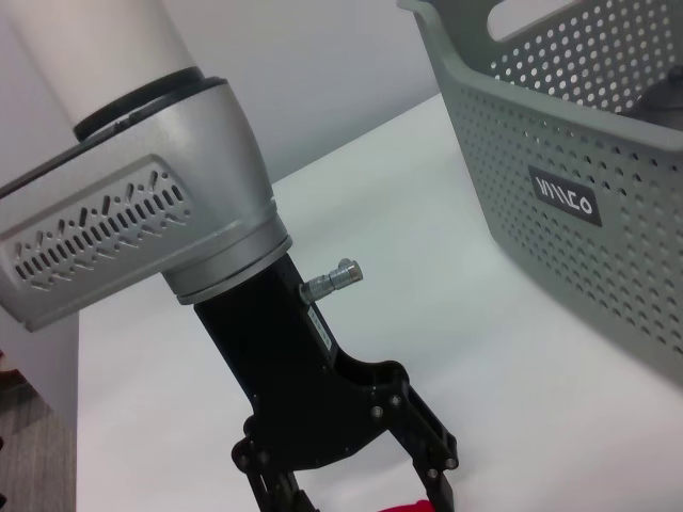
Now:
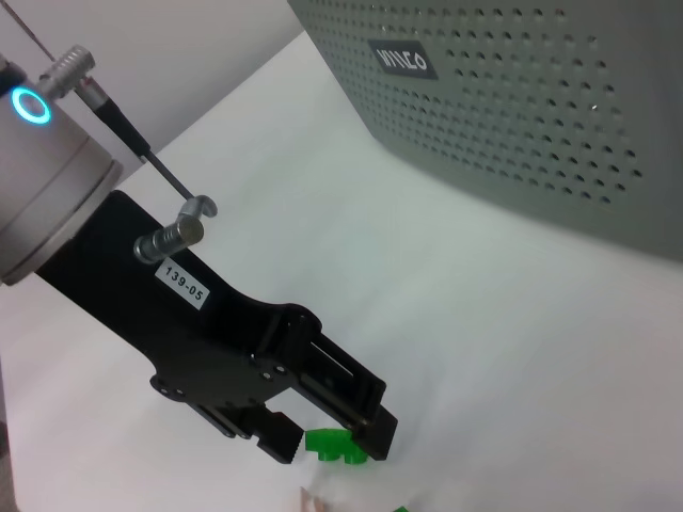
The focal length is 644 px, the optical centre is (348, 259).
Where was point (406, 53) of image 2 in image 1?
[571, 193]
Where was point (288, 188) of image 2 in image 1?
[394, 265]
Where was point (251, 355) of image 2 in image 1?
moved
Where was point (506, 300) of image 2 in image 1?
[624, 463]
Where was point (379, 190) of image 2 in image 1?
[492, 295]
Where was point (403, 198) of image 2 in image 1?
[518, 312]
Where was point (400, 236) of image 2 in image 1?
[511, 353]
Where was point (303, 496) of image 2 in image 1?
out of view
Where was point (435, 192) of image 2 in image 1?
[554, 316]
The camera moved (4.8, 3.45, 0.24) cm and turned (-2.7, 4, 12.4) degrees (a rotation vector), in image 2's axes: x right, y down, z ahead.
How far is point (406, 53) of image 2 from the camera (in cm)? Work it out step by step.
Same point in image 1: (571, 193)
Lens distortion: small
With the camera's turn undone = (571, 193) rotated by (2.7, -4, -12.4) degrees = (501, 123)
Parallax in x = 501 - 406 = 95 px
Pixels from centre = 501 - 348 = 153 px
Depth = (focal length · move right - pixels from centre · move ahead) / parallax = (644 · 4.8 - 153 · 0.24) / 95 = (3091.2 - 36.72) / 95 = 3054.48 / 95 = 32.2 cm
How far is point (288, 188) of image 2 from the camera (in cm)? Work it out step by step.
Same point in image 1: (394, 265)
Lens distortion: small
With the camera's turn undone = (394, 265) rotated by (2.7, -4, -12.4) degrees = (346, 230)
Parallax in x = 346 - 288 = 58 px
Pixels from centre = 346 - 348 = -2 px
Depth = (focal length · move right - pixels from centre · move ahead) / parallax = (644 · 4.8 - (-2) · 0.24) / 58 = (3091.2 - (-0.48)) / 58 = 3091.68 / 58 = 53.3 cm
